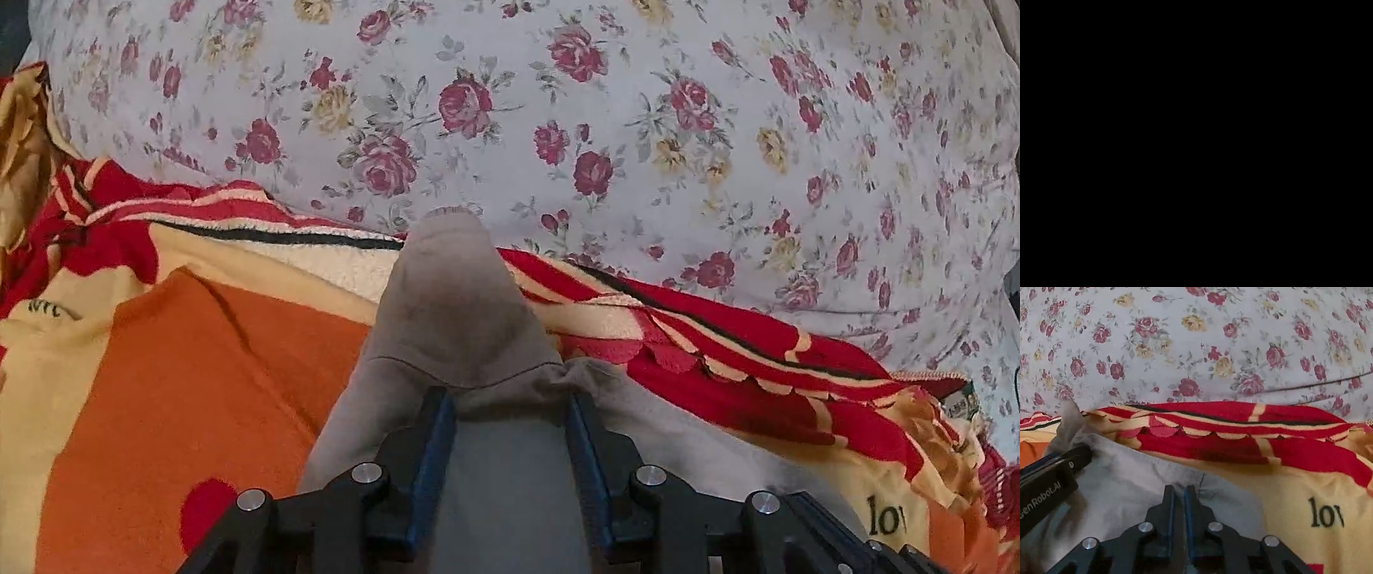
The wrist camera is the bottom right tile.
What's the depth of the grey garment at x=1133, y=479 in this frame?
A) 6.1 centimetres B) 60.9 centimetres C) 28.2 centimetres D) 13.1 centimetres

D

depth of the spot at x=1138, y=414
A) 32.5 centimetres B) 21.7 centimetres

B

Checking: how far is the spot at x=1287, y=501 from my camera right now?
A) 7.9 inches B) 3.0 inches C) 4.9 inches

C

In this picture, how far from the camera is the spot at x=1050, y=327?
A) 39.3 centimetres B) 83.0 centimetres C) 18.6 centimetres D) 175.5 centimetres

C

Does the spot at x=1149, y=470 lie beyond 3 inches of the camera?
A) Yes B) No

A

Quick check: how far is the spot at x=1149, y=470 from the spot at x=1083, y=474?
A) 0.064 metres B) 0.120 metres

A

